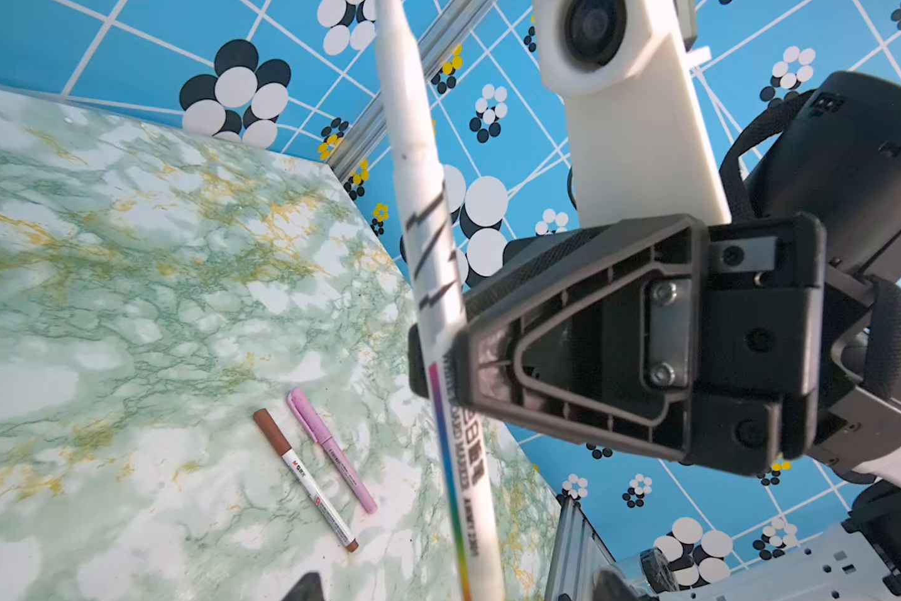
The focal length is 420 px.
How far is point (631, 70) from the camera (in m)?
0.115
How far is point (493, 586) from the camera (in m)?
0.096
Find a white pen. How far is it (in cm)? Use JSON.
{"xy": [424, 215], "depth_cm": 8.2}
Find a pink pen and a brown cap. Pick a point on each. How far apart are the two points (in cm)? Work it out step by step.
Pink pen: pixel (302, 410), depth ≈ 40.0 cm
Brown cap: pixel (265, 420), depth ≈ 36.5 cm
Offset across the image ≈ 2.0 cm
Depth offset = 40.0 − 36.5 = 3.5 cm
Distance = √(offset across the image² + depth offset²) = √(2.0² + 3.5²) = 4.0 cm
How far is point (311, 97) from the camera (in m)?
0.629
